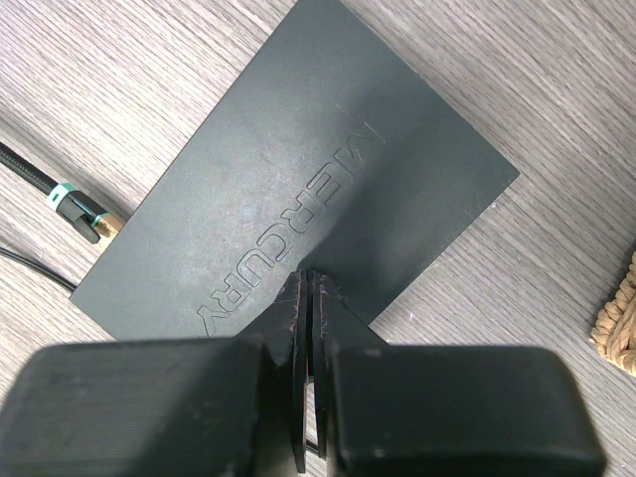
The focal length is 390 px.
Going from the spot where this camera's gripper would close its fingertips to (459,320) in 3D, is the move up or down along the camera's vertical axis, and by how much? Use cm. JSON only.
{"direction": "down", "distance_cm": 2.0}

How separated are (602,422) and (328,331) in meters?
0.172

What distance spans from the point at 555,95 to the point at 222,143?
134mm

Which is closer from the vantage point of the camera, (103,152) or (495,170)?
(495,170)

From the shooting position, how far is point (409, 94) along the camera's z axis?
13.7 centimetres

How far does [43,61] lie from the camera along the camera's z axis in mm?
168

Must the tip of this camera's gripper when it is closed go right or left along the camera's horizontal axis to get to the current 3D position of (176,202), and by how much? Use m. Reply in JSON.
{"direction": "left", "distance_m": 0.052}

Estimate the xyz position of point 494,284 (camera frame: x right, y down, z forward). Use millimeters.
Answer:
(78, 21, 172)

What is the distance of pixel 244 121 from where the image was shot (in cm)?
14.3

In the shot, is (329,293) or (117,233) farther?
(117,233)

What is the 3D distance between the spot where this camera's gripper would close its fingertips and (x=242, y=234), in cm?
3.3

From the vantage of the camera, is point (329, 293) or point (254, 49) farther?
point (254, 49)

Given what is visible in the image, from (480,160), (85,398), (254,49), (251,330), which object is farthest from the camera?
(254,49)

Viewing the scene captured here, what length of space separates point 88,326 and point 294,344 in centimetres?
15.6

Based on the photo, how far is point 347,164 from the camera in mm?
143

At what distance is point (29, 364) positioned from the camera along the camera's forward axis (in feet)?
0.113

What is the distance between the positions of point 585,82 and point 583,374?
128 mm

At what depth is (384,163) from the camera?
142 millimetres

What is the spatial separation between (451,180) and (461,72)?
5.0cm

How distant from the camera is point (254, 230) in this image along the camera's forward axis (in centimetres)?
15.0

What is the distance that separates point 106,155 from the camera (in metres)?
0.174

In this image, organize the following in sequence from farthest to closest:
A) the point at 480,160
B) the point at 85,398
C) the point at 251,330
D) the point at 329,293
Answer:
1. the point at 480,160
2. the point at 329,293
3. the point at 251,330
4. the point at 85,398

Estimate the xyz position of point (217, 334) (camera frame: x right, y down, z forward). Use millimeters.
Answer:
(-42, 40, 159)

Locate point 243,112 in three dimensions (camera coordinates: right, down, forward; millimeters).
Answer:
(-28, -46, 142)

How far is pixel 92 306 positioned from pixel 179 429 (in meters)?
0.155

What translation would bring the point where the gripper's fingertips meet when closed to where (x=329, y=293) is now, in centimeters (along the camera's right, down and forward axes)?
(0.6, -0.1, -3.1)

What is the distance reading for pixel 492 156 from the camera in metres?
0.138
